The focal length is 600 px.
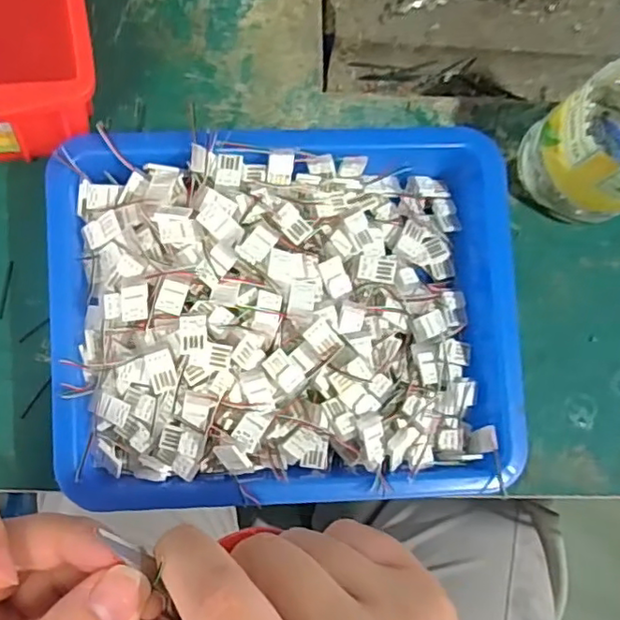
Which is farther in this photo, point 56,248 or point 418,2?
point 418,2

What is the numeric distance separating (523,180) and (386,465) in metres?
0.168

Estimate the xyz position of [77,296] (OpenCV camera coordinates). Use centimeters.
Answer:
(-11.0, -0.6, 26.8)

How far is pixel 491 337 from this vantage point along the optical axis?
31.9 cm

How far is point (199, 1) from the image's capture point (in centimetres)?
33.2

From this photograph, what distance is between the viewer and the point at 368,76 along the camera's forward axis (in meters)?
0.369

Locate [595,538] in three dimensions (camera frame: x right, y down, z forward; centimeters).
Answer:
(52.3, 45.1, 124.2)

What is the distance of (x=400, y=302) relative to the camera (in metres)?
0.311

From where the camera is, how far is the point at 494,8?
1.238 feet

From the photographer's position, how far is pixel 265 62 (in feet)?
1.100

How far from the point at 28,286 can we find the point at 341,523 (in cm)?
18.4

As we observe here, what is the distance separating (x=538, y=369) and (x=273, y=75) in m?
0.203

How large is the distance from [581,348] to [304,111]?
0.187 metres

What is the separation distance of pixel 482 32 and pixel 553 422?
0.208m

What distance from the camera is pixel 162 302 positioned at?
25.6 centimetres

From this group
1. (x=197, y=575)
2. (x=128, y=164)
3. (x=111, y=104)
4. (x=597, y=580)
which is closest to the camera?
(x=197, y=575)

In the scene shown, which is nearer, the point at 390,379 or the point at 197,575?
the point at 197,575

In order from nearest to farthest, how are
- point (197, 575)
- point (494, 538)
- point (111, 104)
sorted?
point (197, 575) → point (111, 104) → point (494, 538)

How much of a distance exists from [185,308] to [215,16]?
0.537 ft

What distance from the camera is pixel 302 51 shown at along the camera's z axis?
34.1 cm

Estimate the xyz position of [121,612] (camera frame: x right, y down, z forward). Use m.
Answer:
(-0.055, 0.089, 0.157)

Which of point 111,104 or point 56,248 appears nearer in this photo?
point 56,248

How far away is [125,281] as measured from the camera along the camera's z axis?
25.9cm
